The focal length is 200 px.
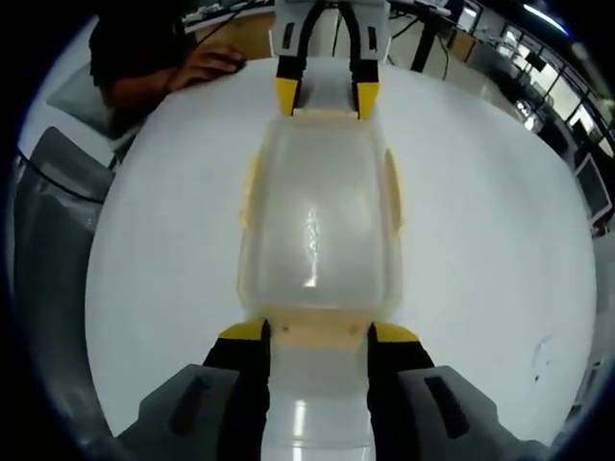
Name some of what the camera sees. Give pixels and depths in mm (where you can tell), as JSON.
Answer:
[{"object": "container", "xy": [316, 220], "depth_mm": 142}, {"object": "grey chair", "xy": [48, 191]}]

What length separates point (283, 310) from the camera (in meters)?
0.121

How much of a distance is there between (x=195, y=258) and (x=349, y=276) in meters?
0.114

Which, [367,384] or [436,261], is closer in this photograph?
[367,384]

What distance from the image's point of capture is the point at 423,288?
0.129 metres

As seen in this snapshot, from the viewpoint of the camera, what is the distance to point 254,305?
0.404ft

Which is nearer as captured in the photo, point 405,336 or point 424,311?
point 405,336

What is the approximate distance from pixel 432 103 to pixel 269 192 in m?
0.257

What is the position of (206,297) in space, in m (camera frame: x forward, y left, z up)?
(0.126, 0.079, -0.046)

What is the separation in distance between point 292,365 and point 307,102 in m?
0.246

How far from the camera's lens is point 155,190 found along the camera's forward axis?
15.6cm

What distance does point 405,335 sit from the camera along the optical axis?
3.32 inches

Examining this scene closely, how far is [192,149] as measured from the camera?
6.77 inches

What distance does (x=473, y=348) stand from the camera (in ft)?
0.362

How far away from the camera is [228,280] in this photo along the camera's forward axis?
0.130 meters

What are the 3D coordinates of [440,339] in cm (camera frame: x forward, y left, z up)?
(11.6, -9.3, -7.9)

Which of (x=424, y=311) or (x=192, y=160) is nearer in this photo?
(x=424, y=311)

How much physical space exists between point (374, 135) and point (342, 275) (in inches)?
5.23
